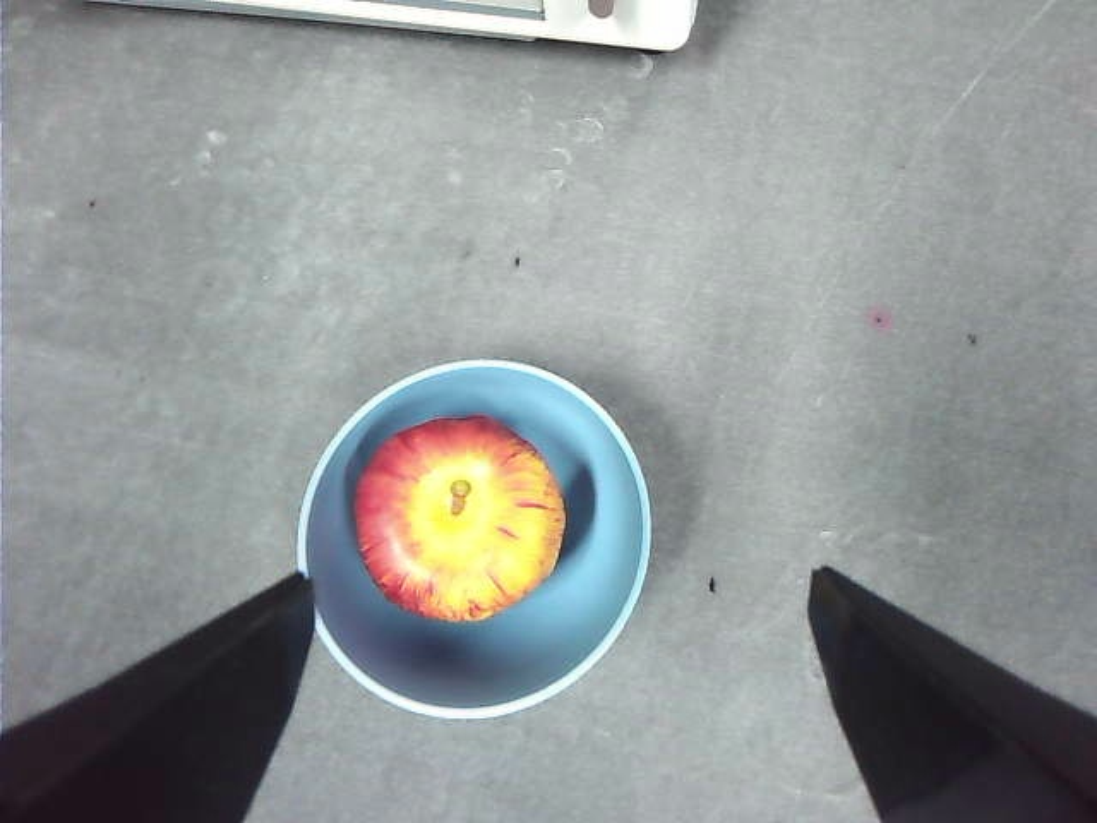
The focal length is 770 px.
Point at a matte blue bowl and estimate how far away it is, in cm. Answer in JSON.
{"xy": [492, 667], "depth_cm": 26.6}
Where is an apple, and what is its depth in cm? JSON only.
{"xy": [458, 501], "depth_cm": 25.6}
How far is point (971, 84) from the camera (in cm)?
36.0
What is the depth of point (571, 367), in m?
0.335
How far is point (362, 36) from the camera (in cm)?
39.8
